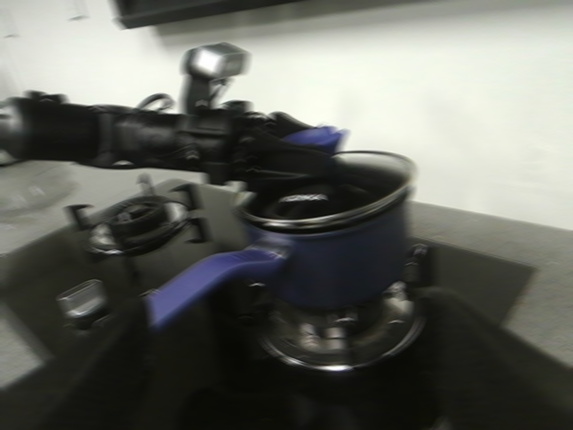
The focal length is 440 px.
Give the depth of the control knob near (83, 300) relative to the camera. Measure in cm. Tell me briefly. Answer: Its depth is about 53.6 centimeters.
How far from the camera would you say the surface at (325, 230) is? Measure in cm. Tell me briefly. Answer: Looks like 34.7 centimeters.
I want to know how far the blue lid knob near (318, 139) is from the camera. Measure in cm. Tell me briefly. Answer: It's about 40.2 centimeters away.
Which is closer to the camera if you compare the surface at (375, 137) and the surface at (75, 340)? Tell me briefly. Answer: Looks like the surface at (75, 340).
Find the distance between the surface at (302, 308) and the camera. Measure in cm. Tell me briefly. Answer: Somewhere near 39.4 centimeters.
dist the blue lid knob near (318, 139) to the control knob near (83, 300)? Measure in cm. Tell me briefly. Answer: That's roughly 35.4 centimeters.
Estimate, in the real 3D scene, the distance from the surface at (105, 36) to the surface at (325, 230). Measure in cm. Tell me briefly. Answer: Roughly 100.1 centimeters in a straight line.
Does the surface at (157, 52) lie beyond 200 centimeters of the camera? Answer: No.
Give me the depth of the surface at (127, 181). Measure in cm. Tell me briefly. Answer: Roughly 102.3 centimeters.
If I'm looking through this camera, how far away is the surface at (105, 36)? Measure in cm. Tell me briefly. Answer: Its depth is about 110.1 centimeters.
